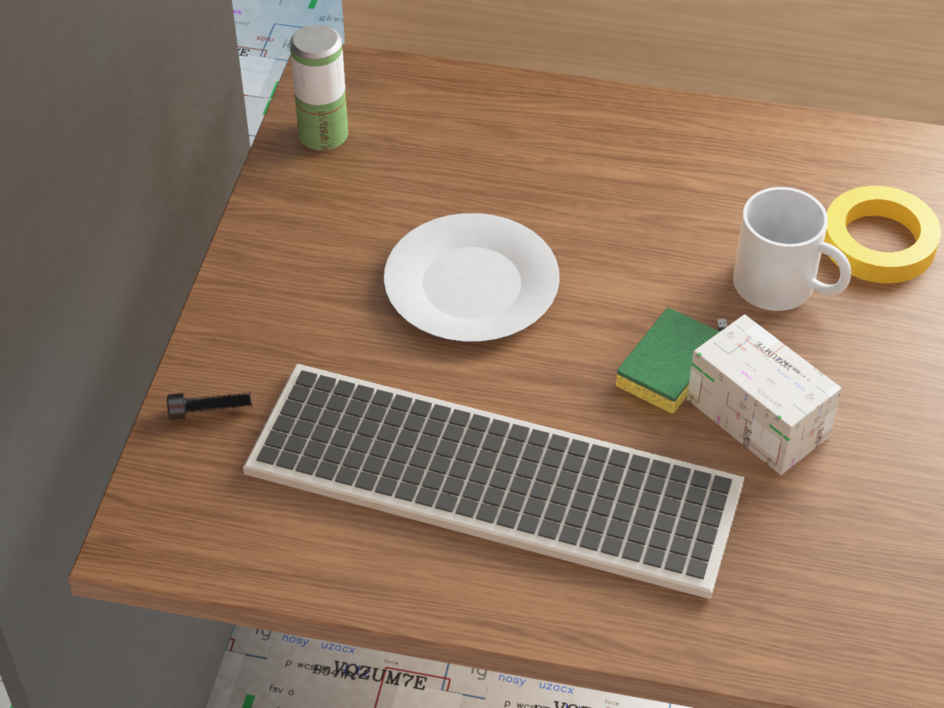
> How far do you reckon the keyboard at 499,479 is from the sponge at 664,360?
A. 21 cm B. 14 cm C. 10 cm
A
> How far do you reckon the box at 763,393 is from pixel 239,397?
A. 23 cm B. 48 cm
B
> How far do you reckon pixel 791,189 is from the plate at 471,277?
A. 63 cm B. 33 cm C. 9 cm D. 17 cm
B
> How far do you reckon pixel 546,547 is from pixel 498,60?
A. 90 cm B. 130 cm
A
> How far do you reckon pixel 339,64 is from pixel 116,551?
A. 131 cm B. 37 cm C. 57 cm D. 86 cm
C
